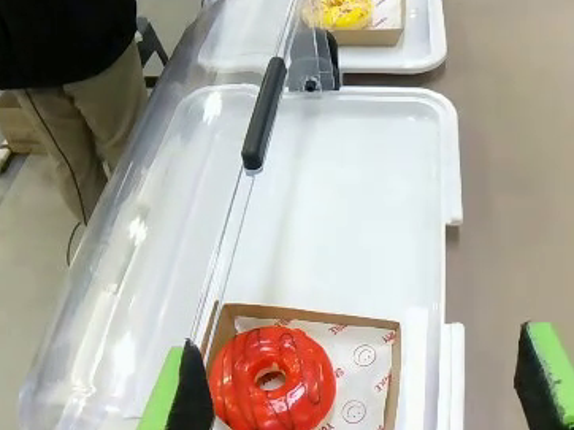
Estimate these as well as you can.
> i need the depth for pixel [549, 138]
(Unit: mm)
566 mm
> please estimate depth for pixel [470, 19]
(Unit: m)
0.716 m
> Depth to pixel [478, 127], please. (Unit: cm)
59.0 cm
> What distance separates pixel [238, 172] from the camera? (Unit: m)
0.327 m
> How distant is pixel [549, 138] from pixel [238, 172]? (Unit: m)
0.394 m
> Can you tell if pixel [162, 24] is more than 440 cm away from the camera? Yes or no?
No
